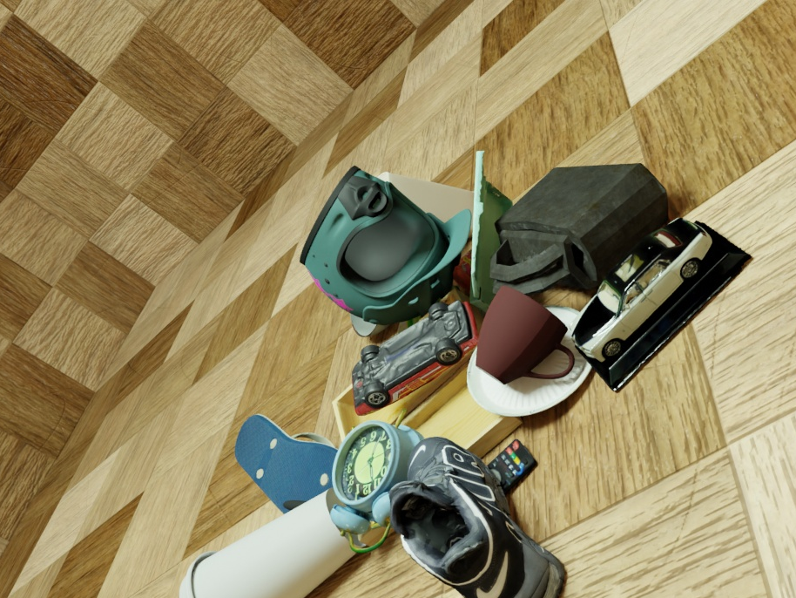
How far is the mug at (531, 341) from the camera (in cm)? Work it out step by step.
Edge pixels: (475, 360), (575, 359)
True size ≈ 10.8 cm
Apparent size = sqrt((575 - 475)^2 + (360 - 359)^2) = 100 px
Focal length ≈ 800 px
Depth = focal length * true size / apparent size = 800 * 10.8 / 100 = 86.4 cm
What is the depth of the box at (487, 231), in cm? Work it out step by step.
Edge pixels: (483, 150), (476, 307)
True size ≈ 20.7 cm
Apparent size = sqrt((483 - 476)^2 + (307 - 150)^2) = 157 px
Depth = focal length * true size / apparent size = 800 * 20.7 / 157 = 105.5 cm
